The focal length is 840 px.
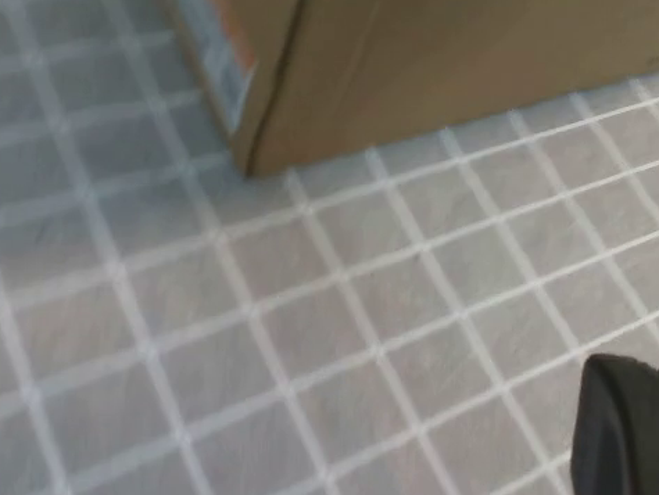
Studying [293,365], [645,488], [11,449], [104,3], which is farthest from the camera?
[104,3]

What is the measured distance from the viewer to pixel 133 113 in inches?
16.35

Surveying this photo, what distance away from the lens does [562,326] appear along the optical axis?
420 mm

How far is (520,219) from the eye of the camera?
0.447m

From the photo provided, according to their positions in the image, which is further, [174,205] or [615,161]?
[615,161]

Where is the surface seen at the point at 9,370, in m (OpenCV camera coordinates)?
(-0.129, 0.050, 0.340)

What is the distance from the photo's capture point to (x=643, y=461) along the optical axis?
84 mm

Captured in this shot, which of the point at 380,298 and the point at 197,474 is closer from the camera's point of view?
the point at 197,474

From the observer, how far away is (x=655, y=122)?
511 mm

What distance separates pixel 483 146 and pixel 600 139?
7.7cm

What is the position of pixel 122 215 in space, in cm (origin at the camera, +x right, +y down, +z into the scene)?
(-9.5, -1.5, 38.7)

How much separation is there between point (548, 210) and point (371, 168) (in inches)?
3.95

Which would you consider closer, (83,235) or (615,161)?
(83,235)

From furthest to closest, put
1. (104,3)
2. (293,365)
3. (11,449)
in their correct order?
(104,3), (293,365), (11,449)

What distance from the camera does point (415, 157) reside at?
0.449 meters

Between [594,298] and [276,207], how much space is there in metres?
0.170

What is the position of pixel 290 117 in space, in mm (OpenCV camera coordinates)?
(-17, -58, 373)

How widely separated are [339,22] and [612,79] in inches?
9.74

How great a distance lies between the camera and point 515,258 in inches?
17.06

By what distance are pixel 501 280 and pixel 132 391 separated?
189 mm

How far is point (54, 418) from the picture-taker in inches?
13.23

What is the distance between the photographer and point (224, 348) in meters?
0.368

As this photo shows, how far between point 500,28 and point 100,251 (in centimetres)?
20.6
